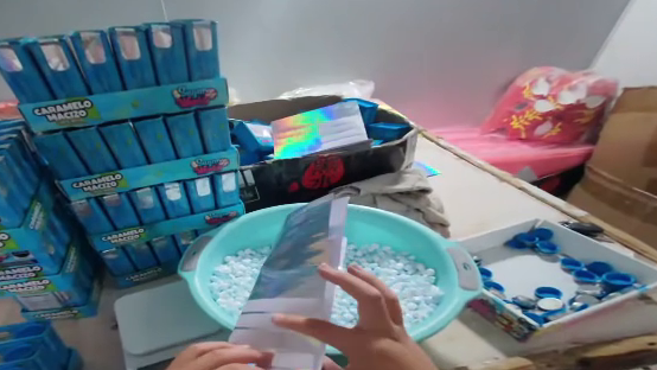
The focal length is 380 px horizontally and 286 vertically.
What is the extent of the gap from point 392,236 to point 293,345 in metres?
0.280

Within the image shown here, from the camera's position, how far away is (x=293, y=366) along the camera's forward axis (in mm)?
271

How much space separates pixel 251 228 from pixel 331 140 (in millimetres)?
301

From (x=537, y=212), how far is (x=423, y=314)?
46.1 centimetres

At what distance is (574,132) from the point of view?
154.8 centimetres

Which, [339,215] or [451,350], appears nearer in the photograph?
[339,215]

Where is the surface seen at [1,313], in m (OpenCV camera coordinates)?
(-0.479, 0.241, 0.438)

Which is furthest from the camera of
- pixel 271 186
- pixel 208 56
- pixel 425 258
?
pixel 271 186

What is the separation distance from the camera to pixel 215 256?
18.04 inches

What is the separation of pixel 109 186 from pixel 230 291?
217 mm

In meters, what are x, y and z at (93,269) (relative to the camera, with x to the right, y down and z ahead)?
(-0.337, 0.155, 0.475)

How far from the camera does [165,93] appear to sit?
0.404 metres

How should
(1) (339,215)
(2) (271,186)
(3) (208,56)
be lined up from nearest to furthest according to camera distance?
(1) (339,215) < (3) (208,56) < (2) (271,186)

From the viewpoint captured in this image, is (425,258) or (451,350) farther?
(425,258)

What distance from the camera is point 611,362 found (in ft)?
1.449

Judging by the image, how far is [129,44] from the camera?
0.370 meters

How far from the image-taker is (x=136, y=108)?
397 millimetres

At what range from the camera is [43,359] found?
28.2cm

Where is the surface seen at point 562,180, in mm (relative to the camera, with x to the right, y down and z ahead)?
(800, 0, 1566)

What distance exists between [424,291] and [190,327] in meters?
0.270

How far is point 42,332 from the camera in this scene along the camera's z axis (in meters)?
0.306

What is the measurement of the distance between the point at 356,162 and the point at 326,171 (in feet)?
0.186
